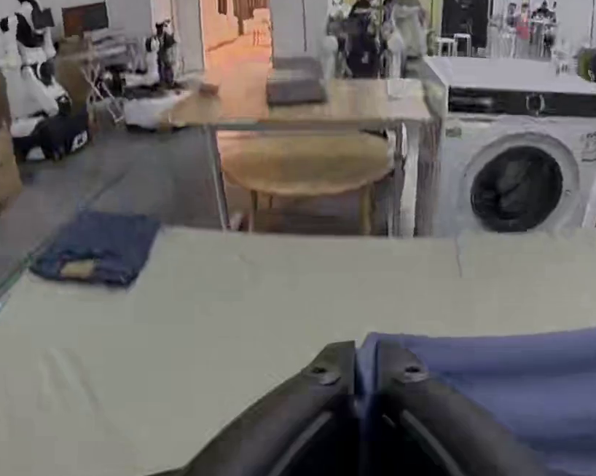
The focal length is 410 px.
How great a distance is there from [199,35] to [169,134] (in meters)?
3.02

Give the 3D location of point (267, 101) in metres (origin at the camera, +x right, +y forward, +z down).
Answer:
(-0.117, 1.444, -0.489)

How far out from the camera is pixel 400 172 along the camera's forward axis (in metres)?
1.61

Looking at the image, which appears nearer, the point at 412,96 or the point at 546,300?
the point at 546,300

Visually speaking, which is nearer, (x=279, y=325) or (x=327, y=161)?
(x=279, y=325)

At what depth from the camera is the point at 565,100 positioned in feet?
3.52

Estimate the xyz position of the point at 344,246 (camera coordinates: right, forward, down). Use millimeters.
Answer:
(105, 948, 20)

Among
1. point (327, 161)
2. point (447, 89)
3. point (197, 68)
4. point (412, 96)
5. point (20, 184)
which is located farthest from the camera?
point (197, 68)

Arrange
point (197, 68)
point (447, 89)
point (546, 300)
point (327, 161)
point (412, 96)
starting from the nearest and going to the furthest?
1. point (546, 300)
2. point (447, 89)
3. point (412, 96)
4. point (327, 161)
5. point (197, 68)

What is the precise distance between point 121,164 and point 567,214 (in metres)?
2.92

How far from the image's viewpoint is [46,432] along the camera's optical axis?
52.8 cm

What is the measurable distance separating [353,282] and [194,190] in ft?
6.18

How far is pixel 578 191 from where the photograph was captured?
1238 mm

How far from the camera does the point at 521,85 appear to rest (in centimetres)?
110.8

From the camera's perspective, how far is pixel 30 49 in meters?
2.73

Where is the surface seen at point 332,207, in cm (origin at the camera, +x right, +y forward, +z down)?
(18.1, 217.9, -15.8)

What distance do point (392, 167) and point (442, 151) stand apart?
0.40 metres

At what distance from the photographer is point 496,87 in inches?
43.40

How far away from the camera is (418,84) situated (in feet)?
5.17

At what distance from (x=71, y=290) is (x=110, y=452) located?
16.27 inches

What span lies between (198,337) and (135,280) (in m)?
0.23

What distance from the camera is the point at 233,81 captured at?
187.7cm

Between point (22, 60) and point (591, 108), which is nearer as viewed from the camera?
point (591, 108)
